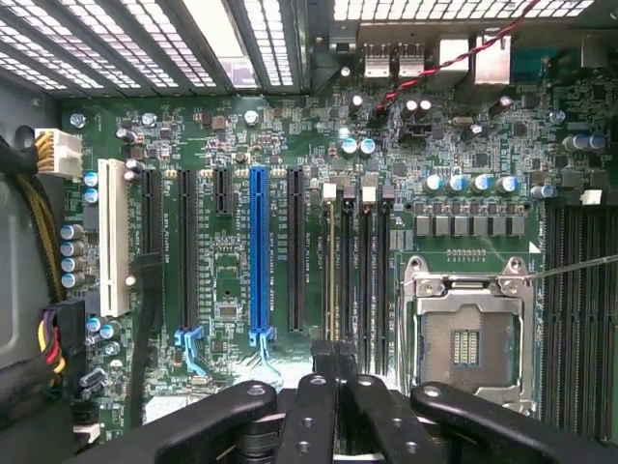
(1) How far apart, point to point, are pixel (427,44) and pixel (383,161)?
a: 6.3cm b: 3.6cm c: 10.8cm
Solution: a: 6.3cm
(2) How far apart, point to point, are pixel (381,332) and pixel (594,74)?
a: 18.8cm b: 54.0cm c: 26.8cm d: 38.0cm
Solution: a: 18.8cm
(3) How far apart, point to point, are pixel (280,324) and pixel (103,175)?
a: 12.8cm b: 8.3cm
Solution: a: 12.8cm
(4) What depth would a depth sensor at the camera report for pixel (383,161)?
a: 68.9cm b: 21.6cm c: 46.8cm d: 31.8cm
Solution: b: 21.6cm
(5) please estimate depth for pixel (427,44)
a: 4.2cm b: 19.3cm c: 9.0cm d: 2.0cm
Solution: b: 19.3cm
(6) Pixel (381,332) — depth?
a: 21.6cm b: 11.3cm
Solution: a: 21.6cm
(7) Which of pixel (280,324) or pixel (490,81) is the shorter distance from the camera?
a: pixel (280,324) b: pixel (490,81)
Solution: b: pixel (490,81)
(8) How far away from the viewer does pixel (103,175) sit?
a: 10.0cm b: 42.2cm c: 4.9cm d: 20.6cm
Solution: d: 20.6cm
